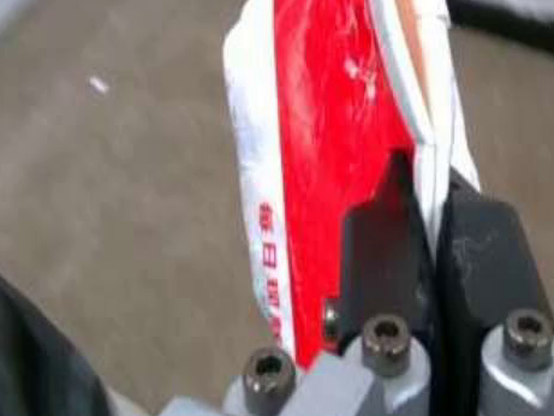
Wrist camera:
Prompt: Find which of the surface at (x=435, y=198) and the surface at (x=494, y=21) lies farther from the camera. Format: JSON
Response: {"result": "surface at (x=494, y=21)"}

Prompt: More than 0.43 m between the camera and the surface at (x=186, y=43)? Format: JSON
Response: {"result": true}

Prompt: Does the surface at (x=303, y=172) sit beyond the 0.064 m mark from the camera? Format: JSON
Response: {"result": true}

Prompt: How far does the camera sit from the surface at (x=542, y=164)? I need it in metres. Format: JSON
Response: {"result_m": 0.783}

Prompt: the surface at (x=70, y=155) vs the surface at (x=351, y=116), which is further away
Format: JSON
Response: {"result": "surface at (x=70, y=155)"}

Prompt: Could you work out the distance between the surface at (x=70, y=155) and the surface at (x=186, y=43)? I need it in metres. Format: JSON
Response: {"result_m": 0.233}

